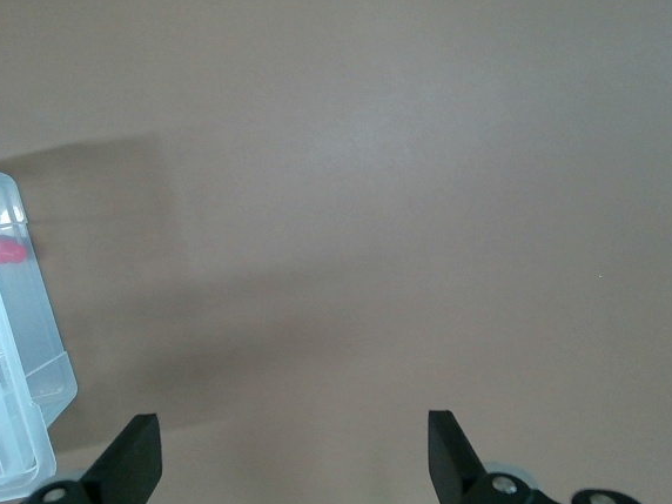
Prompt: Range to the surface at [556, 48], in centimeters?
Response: ~61.0 cm

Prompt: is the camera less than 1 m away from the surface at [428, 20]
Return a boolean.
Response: True

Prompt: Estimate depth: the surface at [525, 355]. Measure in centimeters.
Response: ~66.4 cm

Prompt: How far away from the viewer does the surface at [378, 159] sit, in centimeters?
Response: ~62.2 cm

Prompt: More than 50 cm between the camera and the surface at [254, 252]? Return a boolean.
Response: True

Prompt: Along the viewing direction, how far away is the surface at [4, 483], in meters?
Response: ~0.477 m

